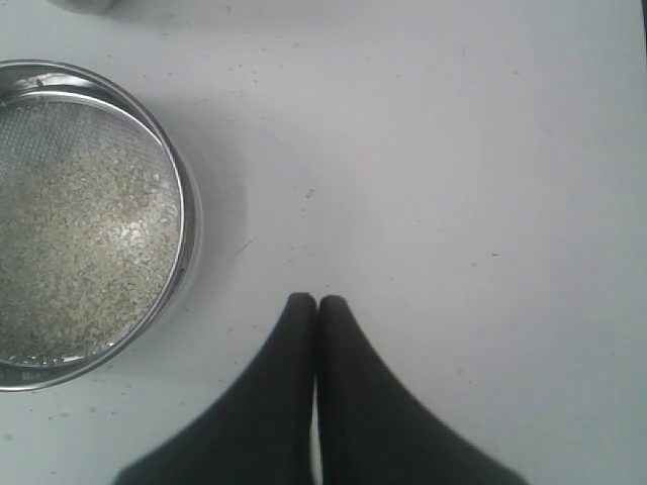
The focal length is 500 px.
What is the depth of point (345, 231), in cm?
37.7
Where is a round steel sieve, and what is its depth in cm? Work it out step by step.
Location: (190, 216)
Opposite edges: (98, 75), (98, 366)
Size in pixels = 366 − 75 = 291 px
Real size ≈ 19.9 cm
Distance = focal length × real size / size in pixels = 500 × 19.9 / 291 = 34.2 cm
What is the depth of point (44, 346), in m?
0.365
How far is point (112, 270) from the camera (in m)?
0.373
